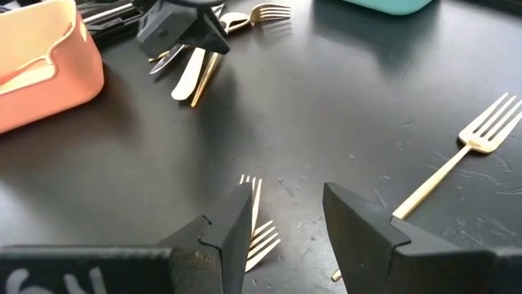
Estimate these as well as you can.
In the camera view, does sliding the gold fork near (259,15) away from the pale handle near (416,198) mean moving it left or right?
left

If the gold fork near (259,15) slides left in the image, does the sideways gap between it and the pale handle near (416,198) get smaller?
no

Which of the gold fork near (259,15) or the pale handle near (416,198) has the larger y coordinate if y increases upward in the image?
the gold fork

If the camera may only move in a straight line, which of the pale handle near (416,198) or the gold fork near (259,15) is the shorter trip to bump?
the pale handle

